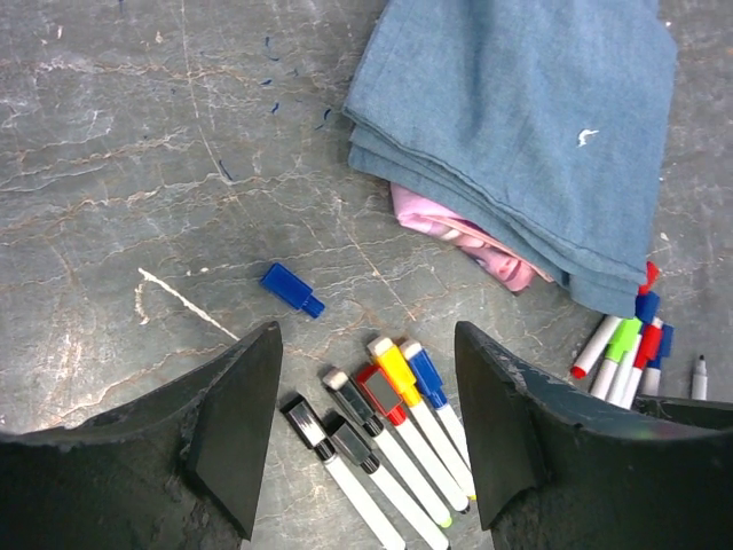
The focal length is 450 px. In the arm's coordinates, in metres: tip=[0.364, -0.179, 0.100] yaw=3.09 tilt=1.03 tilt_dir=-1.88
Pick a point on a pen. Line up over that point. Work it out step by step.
Pen: pixel (337, 383)
Where the gripper would land: (302, 327)
Offset right in the picture ~ 0.015 m
Offset up in the picture ~ -0.027 m
Picture right, in the arm's axes = (cos(yaw), sin(yaw)) = (cos(3.09), sin(3.09)) = (-0.999, 0.052)
Picture up, in the arm's axes = (-sin(yaw), cos(yaw)) = (-0.052, -0.999)
Move = offset right * picture right + offset up * picture up = 0.015 * (-0.999, 0.052) + (-0.027) * (-0.052, -0.999) = (-0.014, 0.028) m
Goal = tip + move = (0.364, -0.179) + (-0.014, 0.028) = (0.350, -0.151) m
Distance to move = sqrt((-0.014)**2 + 0.028**2) = 0.031 m
Already lined up (within 0.02 m)? 0.031 >= 0.02, so no
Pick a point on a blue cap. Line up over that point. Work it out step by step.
Blue cap: pixel (278, 280)
Where the gripper would land: (302, 327)
Offset right in the picture ~ -0.014 m
Offset up in the picture ~ 0.023 m
Picture right, in the arm's axes = (cos(yaw), sin(yaw)) = (cos(3.09), sin(3.09)) = (-0.999, 0.052)
Picture up, in the arm's axes = (-sin(yaw), cos(yaw)) = (-0.052, -0.999)
Move = offset right * picture right + offset up * picture up = -0.014 * (-0.999, 0.052) + 0.023 * (-0.052, -0.999) = (0.013, -0.024) m
Goal = tip + move = (0.364, -0.179) + (0.013, -0.024) = (0.377, -0.203) m
Distance to move = sqrt(0.013**2 + (-0.024)**2) = 0.027 m
Already lined up (within 0.02 m)? 0.027 >= 0.02, so no
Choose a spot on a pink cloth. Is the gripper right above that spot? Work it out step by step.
Pink cloth: pixel (420, 214)
Where the gripper would land: (302, 327)
Offset right in the picture ~ 0.057 m
Offset up in the picture ~ 0.059 m
Picture right, in the arm's axes = (cos(yaw), sin(yaw)) = (cos(3.09), sin(3.09)) = (-0.999, 0.052)
Picture up, in the arm's axes = (-sin(yaw), cos(yaw)) = (-0.052, -0.999)
Move = offset right * picture right + offset up * picture up = 0.057 * (-0.999, 0.052) + 0.059 * (-0.052, -0.999) = (-0.060, -0.056) m
Goal = tip + move = (0.364, -0.179) + (-0.060, -0.056) = (0.304, -0.235) m
Distance to move = sqrt((-0.060)**2 + (-0.056)**2) = 0.082 m
Lined up (within 0.02 m)? 0.082 >= 0.02, so no
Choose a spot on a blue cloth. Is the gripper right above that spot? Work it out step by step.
Blue cloth: pixel (474, 96)
Where the gripper would land: (302, 327)
Offset right in the picture ~ 0.079 m
Offset up in the picture ~ 0.118 m
Picture right, in the arm's axes = (cos(yaw), sin(yaw)) = (cos(3.09), sin(3.09)) = (-0.999, 0.052)
Picture up, in the arm's axes = (-sin(yaw), cos(yaw)) = (-0.052, -0.999)
Move = offset right * picture right + offset up * picture up = 0.079 * (-0.999, 0.052) + 0.118 * (-0.052, -0.999) = (-0.085, -0.114) m
Goal = tip + move = (0.364, -0.179) + (-0.085, -0.114) = (0.279, -0.293) m
Distance to move = sqrt((-0.085)**2 + (-0.114)**2) = 0.142 m
Lined up (within 0.02 m)? 0.142 >= 0.02, so no
